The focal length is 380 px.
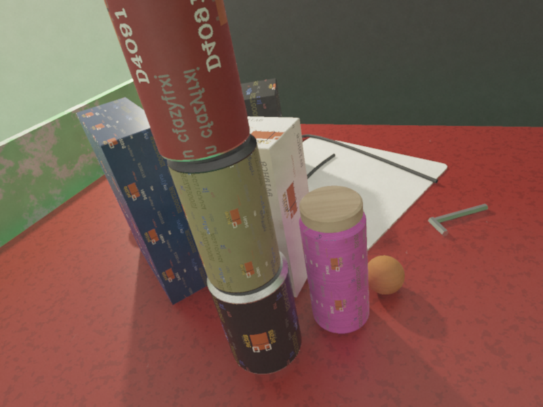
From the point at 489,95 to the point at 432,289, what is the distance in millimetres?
651

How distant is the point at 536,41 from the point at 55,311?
99.7cm

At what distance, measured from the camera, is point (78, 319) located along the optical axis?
472mm

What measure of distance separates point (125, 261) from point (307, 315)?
0.291 metres

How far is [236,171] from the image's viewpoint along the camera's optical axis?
251 millimetres

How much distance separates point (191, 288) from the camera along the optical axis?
470 mm

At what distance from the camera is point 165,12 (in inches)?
7.66

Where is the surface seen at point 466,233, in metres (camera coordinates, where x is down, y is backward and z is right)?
(0.038, -0.485, 0.252)

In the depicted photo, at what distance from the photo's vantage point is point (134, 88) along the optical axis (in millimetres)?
906

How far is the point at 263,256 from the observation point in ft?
0.975

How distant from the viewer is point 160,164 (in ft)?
1.259

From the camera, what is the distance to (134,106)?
1.427ft

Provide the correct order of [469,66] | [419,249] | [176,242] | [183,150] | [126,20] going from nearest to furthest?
1. [126,20]
2. [183,150]
3. [176,242]
4. [419,249]
5. [469,66]

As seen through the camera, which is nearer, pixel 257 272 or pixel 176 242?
pixel 257 272

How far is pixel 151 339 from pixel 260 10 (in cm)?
85.3

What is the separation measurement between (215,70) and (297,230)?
232mm

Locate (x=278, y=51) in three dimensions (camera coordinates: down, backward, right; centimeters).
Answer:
(-40.9, -101.0, 1.9)

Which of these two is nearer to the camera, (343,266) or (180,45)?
(180,45)

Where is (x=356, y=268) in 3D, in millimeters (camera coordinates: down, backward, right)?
(59, -341, 77)

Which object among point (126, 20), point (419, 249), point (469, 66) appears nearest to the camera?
point (126, 20)

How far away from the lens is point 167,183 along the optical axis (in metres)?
0.397

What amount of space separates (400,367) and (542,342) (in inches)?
5.26
